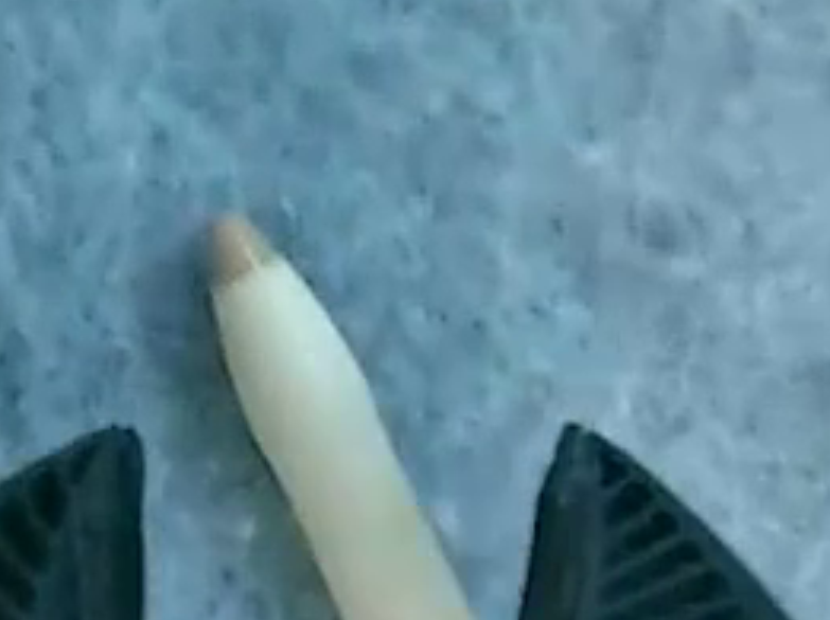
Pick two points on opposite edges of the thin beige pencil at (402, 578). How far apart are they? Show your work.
Physical size ≈ 1.0 cm
Edges: (336, 609), (442, 560)
Size in the image = sqrt((442 - 336)^2 + (609 - 560)^2) = 117 px
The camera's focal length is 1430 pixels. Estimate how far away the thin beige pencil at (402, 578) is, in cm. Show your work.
Distance from the camera = focal length * physical size / size in the image = 1430 * 1.0 / 117 = 12.2 cm
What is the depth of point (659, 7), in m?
0.131
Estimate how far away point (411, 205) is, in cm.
13.0
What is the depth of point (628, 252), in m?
0.130
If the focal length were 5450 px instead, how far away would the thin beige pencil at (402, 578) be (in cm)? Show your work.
Distance from the camera = focal length * physical size / size in the image = 5450 * 1.0 / 117 = 46.6 cm
